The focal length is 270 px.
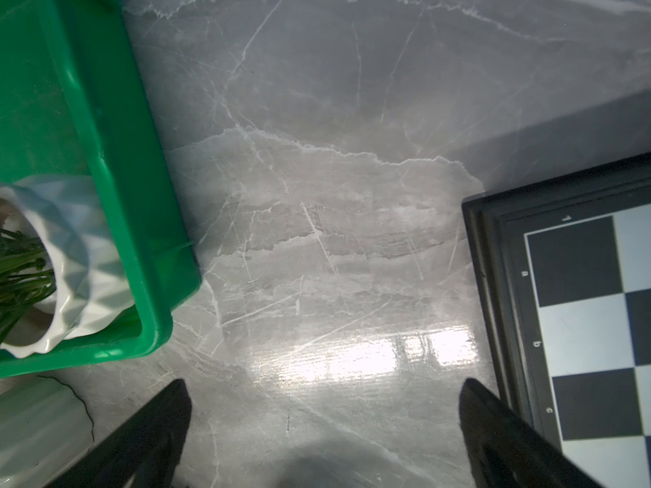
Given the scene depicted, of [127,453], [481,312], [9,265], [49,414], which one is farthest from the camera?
[49,414]

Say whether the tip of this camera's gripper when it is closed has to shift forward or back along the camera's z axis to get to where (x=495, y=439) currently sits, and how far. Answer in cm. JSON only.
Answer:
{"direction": "back", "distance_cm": 1.8}

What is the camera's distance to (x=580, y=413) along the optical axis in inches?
5.60

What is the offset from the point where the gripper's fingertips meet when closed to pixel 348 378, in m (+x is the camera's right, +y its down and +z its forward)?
(0.017, 0.045, 0.110)

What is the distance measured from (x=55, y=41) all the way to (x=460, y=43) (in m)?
0.209

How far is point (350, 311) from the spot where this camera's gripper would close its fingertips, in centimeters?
10.1

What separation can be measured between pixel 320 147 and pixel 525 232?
4.78 inches

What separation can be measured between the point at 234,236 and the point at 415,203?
12.8 centimetres

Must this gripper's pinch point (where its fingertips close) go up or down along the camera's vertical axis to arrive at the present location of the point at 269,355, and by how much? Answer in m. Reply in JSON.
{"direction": "down", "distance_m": 0.032}

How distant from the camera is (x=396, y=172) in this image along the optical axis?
0.172 metres

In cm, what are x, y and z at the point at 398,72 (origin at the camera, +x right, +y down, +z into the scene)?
(4.3, -9.5, 16.1)

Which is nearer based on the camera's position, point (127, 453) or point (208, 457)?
point (127, 453)

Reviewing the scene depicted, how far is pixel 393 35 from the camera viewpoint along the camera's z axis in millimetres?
157

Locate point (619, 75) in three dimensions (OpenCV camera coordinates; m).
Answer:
(0.154, -0.082, 0.142)

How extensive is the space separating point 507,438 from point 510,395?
0.430ft

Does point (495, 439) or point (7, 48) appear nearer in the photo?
point (495, 439)

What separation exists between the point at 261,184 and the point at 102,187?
0.087 m

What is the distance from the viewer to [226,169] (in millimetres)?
192

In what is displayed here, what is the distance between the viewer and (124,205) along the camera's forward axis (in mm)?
143

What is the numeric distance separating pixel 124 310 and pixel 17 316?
0.159 feet

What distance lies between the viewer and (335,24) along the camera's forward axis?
0.162m

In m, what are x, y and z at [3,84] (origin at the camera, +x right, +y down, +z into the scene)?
(-0.254, -0.117, 0.211)

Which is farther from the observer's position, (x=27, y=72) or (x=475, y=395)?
(x=27, y=72)

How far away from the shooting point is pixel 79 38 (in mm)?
136

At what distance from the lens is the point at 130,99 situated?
173mm

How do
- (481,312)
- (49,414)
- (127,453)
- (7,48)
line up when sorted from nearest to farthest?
(127,453) → (481,312) → (7,48) → (49,414)

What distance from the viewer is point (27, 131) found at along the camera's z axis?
0.216m
